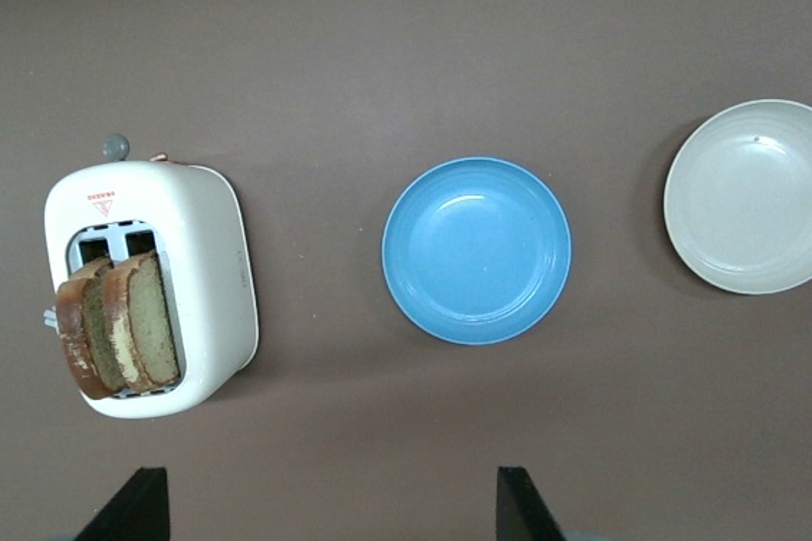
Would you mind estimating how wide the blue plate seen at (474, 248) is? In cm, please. 19.8 cm
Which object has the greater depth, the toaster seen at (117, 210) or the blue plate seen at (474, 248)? the blue plate
